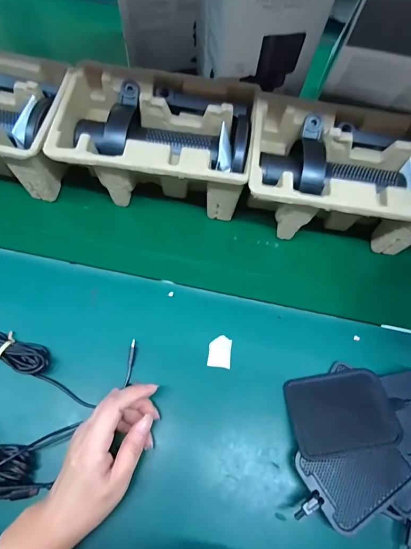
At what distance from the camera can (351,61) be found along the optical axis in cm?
35.1

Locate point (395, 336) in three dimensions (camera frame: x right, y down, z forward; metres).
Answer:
(0.225, 0.073, 0.430)

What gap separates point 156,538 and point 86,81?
0.496m

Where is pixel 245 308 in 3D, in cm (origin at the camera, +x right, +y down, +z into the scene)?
(4.8, 4.0, 42.8)

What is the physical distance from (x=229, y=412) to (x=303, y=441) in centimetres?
7.9

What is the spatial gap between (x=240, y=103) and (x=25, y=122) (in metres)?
0.249

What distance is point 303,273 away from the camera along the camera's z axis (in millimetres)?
482

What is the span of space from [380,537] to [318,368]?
0.523ft

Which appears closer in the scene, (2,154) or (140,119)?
(2,154)

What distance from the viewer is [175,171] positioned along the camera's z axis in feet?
1.249

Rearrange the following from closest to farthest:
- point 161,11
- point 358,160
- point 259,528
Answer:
point 259,528 < point 358,160 < point 161,11

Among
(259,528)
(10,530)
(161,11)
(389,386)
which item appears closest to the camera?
(10,530)

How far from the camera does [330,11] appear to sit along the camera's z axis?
1.239ft

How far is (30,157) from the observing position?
0.381 m

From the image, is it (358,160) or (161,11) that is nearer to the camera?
(358,160)

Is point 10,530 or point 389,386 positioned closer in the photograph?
point 10,530

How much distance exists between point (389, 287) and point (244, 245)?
19.6 centimetres

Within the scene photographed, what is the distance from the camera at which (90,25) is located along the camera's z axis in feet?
6.431

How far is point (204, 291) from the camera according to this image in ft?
1.408

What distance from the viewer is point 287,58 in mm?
426

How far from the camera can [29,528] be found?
29.7cm

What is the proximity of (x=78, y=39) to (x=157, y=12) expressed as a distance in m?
1.949

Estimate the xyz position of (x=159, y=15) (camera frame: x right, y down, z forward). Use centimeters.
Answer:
(-6.4, -36.2, 49.1)
